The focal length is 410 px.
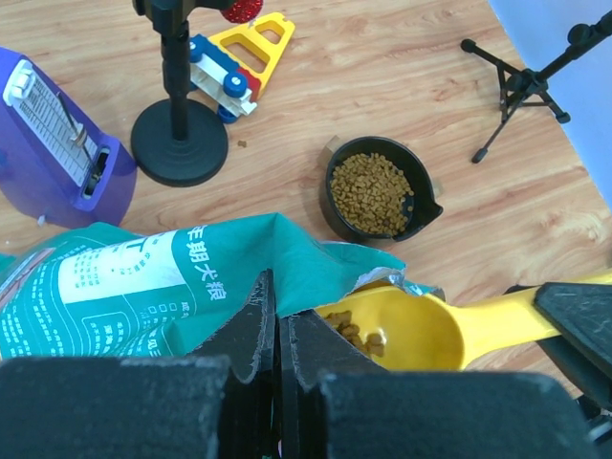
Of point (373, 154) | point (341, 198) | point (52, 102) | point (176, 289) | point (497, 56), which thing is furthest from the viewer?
point (497, 56)

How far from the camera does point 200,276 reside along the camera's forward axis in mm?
158

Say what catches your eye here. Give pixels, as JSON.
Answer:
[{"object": "pet food", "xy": [356, 334]}]

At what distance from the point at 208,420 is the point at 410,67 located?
0.637m

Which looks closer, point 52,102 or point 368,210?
point 52,102

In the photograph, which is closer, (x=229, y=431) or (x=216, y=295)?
(x=229, y=431)

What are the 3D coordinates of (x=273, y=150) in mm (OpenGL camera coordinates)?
(-41, 96, -506)

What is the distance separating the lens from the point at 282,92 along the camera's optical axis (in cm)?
53.3

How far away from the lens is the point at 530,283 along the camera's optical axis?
0.543 meters

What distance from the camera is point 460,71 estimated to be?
62.0cm

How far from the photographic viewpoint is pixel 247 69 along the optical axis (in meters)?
0.499

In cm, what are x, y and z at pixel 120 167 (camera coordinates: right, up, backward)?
(-18.6, 6.2, -40.2)

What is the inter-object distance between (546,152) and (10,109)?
0.649 meters

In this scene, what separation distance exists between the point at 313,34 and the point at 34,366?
1.997 ft

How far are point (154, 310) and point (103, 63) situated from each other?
432mm

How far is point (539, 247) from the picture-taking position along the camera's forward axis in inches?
22.18

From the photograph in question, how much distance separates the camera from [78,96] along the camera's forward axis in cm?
46.3

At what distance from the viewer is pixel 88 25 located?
491 millimetres
